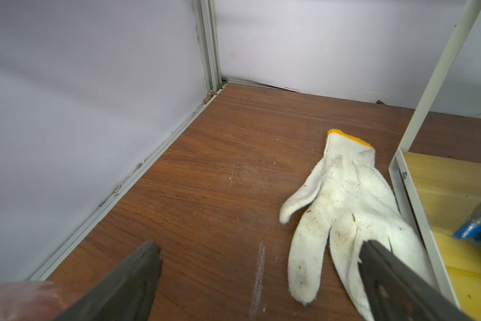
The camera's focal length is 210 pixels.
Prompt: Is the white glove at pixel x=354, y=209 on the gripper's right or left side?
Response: Right.

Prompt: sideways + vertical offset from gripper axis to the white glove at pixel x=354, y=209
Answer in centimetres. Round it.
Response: 10 centimetres to the right, then 7 centimetres down.

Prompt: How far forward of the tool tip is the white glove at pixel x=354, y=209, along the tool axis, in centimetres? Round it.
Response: 9 centimetres.

